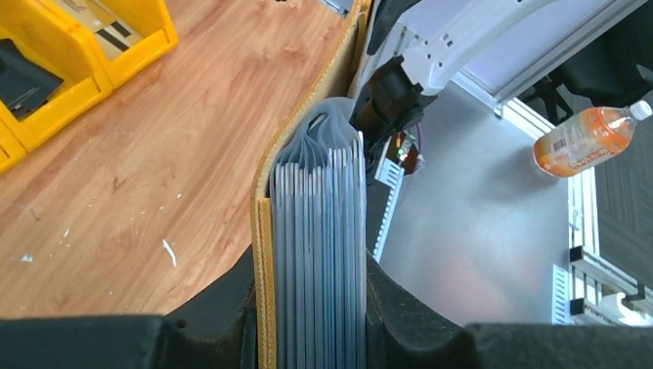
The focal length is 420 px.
The depth of point 54,45 is 470 millimeters.
Point 253,85 lies at roughly 628 millimeters from the camera.
The difference in camera distance, point 131,65 minus point 359,221, is 428 millimeters.
A string stretched from point 54,45 to point 131,65 would measure 82 millimeters.
The estimated depth of point 629,202 from the camera is 2731 millimeters.
